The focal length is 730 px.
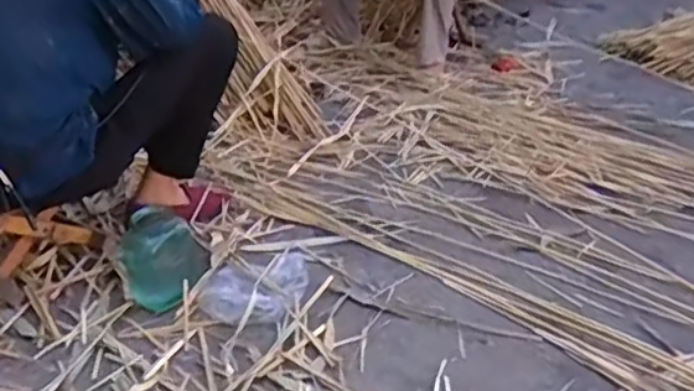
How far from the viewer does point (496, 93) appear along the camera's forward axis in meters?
1.787

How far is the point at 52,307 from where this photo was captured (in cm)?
121.1

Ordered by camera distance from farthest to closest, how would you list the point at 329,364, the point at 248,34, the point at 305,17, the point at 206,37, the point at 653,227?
the point at 305,17 > the point at 248,34 > the point at 653,227 > the point at 206,37 > the point at 329,364

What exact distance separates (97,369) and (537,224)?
81.9cm

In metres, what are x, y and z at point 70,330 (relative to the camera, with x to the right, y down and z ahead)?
(-0.440, 0.216, 1.161)

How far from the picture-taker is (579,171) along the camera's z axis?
1.512m

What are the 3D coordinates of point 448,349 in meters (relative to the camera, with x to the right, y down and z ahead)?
(0.159, 0.243, 1.150)

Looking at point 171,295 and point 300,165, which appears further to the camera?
point 300,165

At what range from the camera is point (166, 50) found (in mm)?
1227

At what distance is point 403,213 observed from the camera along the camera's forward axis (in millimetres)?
1454

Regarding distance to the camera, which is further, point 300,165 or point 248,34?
point 248,34

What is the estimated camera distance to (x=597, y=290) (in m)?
1.280

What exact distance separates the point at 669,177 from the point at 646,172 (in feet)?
0.150

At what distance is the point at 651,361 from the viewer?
1131 mm

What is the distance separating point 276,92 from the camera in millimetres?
1697

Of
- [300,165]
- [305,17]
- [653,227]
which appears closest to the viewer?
[653,227]

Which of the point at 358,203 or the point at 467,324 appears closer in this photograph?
the point at 467,324

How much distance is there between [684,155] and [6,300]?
4.348 ft

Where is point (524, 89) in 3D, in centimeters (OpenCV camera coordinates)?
(43.6, -26.0, 179.0)

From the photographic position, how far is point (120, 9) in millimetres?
1143

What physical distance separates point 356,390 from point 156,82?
613mm

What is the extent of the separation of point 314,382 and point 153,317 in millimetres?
318

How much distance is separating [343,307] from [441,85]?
0.780 meters
